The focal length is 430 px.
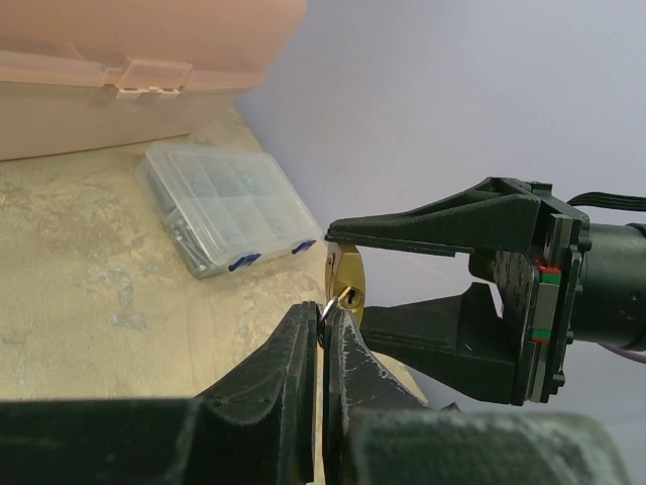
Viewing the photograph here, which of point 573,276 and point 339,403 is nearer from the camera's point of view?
point 339,403

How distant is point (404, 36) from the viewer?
0.608 m

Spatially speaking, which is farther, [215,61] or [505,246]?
[215,61]

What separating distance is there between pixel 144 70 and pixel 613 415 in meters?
0.654

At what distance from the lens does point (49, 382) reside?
272 mm

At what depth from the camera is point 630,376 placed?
0.523 metres

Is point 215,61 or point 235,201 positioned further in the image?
point 235,201

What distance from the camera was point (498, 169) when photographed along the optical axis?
0.569 m

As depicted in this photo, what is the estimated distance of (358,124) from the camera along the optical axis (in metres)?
0.656

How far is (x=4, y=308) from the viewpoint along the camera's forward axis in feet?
0.910

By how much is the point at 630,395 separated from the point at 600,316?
0.472 meters

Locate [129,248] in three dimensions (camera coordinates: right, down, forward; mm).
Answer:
(-164, 5, 377)

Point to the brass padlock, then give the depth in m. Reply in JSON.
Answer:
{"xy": [349, 273], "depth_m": 0.164}

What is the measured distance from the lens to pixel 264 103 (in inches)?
28.76

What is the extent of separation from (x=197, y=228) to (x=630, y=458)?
0.606m

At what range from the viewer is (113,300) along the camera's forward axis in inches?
13.28

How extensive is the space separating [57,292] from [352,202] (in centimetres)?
44.5

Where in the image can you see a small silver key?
(328, 307)

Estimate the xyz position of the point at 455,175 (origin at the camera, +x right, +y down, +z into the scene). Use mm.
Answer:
(186, -94, 596)
